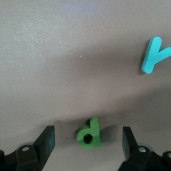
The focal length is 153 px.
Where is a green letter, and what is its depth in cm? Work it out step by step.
Location: (89, 132)
Opposite edges: (77, 134), (99, 131)
Size in pixels = sqrt((99 - 77)**2 + (134 - 131)**2) = 22 px
True size ~ 2.3 cm
Depth = focal length * true size / size in pixels = 153 * 2.3 / 22 = 16.0 cm
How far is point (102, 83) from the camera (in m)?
0.156
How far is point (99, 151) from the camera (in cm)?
17.1
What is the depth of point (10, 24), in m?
0.142
